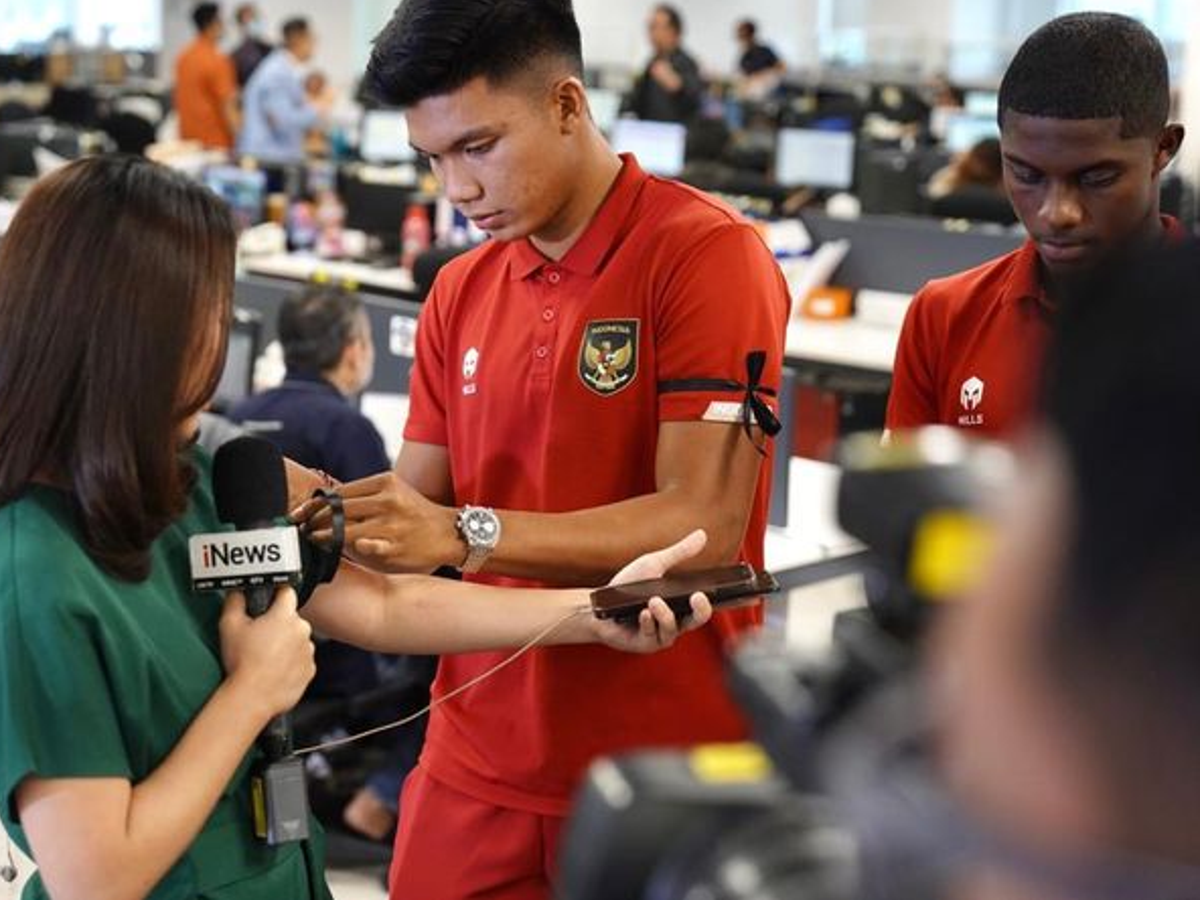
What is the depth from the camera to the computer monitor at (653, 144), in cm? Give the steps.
Edge pixels: (610, 143), (686, 143)
True span across the view ≈ 36.5 cm
Apparent span = 686 - 610 = 76 px
Focal length ≈ 1910 px
Distance = focal length * true span / apparent span = 1910 * 36.5 / 76 = 917.3 cm
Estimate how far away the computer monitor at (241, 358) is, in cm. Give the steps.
Edge pixels: (245, 308), (222, 410)
True span across the view ≈ 26.9 cm
Apparent span = sqrt((245 - 222)^2 + (410 - 308)^2) = 105 px
Distance = focal length * true span / apparent span = 1910 * 26.9 / 105 = 489.3 cm
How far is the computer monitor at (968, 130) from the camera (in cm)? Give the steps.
Edge pixels: (945, 133), (998, 133)
True span across the view ≈ 31.6 cm
Apparent span = 998 - 945 = 53 px
Distance = focal length * true span / apparent span = 1910 * 31.6 / 53 = 1138.8 cm
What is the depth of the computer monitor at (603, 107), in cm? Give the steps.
Edge pixels: (603, 89), (604, 132)
True span across the view ≈ 25.7 cm
Apparent span = sqrt((604 - 603)^2 + (132 - 89)^2) = 43 px
Distance = focal length * true span / apparent span = 1910 * 25.7 / 43 = 1141.6 cm
